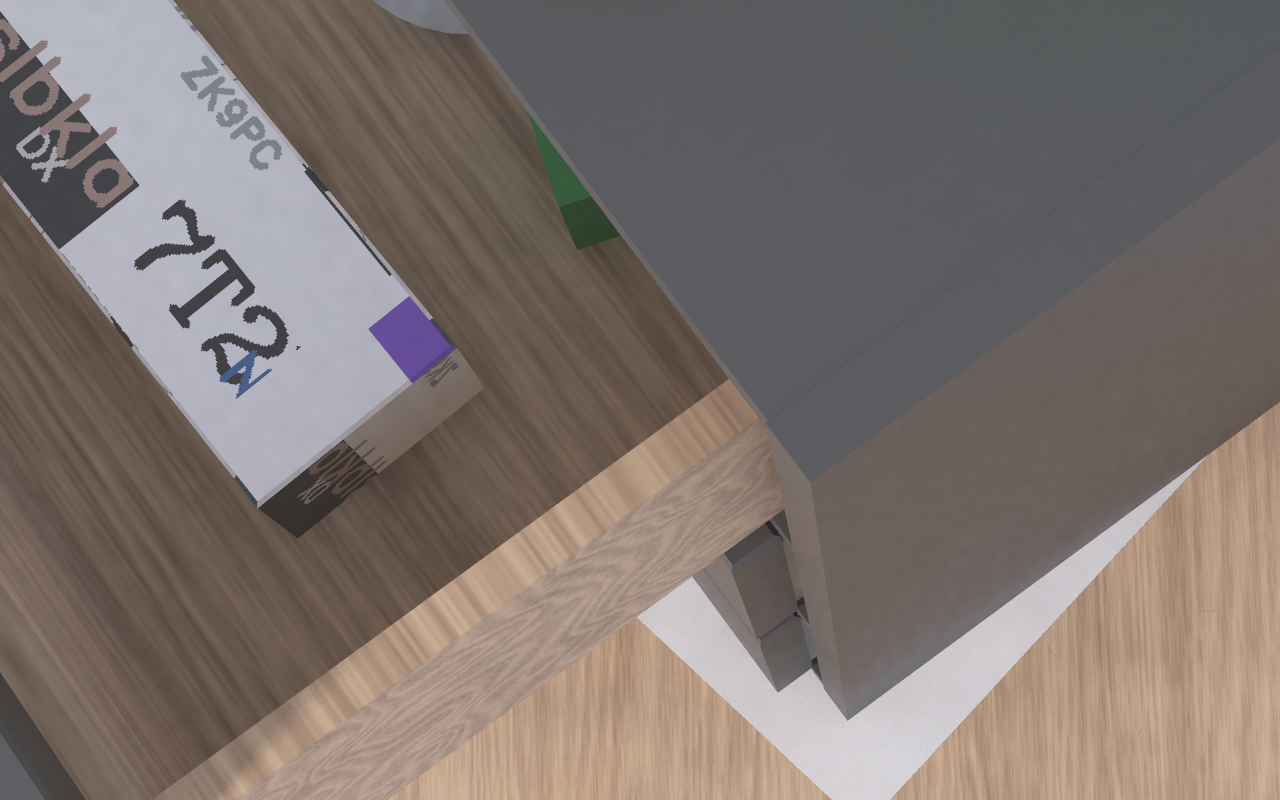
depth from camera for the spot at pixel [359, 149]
23.1 inches
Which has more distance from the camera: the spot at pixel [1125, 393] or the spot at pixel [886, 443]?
the spot at pixel [1125, 393]
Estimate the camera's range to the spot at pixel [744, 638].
30.6 inches
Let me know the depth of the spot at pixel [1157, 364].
22.9 inches
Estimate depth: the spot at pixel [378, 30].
23.3 inches
